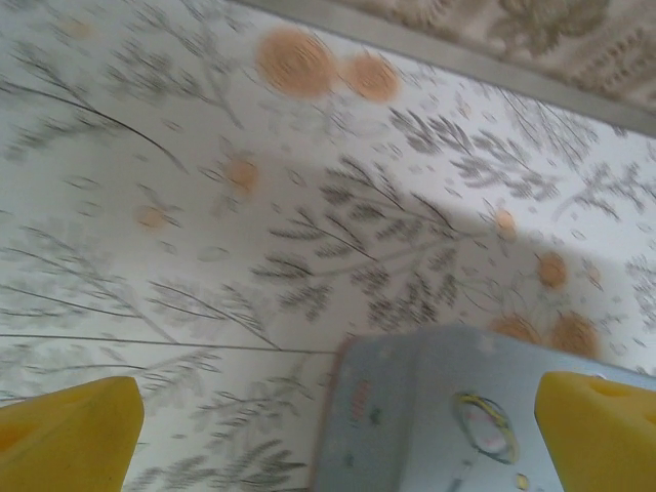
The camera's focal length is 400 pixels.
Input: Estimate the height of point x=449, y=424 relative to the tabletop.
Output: About 76 mm.
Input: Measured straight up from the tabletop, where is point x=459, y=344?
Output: About 76 mm.
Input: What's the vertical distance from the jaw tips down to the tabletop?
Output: About 75 mm.
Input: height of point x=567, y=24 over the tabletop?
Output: About 19 mm.
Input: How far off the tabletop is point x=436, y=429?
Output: About 76 mm.
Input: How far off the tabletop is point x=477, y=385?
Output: About 76 mm.
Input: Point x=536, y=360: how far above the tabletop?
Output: About 76 mm.
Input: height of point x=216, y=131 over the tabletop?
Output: About 0 mm.
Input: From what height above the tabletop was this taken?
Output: About 170 mm.
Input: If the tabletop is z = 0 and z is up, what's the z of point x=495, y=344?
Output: About 76 mm.
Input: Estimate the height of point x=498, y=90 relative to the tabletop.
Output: About 0 mm.
